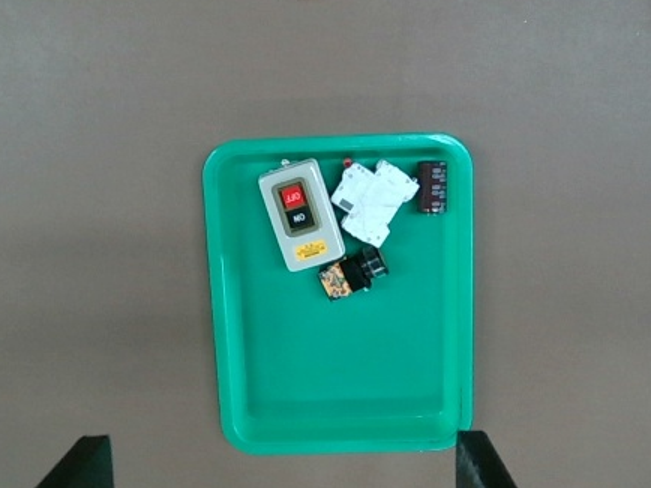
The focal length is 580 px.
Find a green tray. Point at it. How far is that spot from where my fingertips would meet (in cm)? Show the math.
Where the fingertips would meet: pixel (287, 444), depth ≈ 16.4 cm
Green tray: pixel (368, 371), depth ≈ 62.9 cm
Forward = object depth − fingertip depth = 62.9 − 16.4 = 46.5 cm
Right of the fingertips ≈ 5.8 cm
Down from the fingertips ≈ 9.7 cm
Total distance = √(forward² + right² + down²) = √(46.5² + 5.8² + 9.7²) = 47.9 cm
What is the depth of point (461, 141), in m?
0.585
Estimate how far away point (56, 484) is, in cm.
12.3
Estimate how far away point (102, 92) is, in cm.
58.5
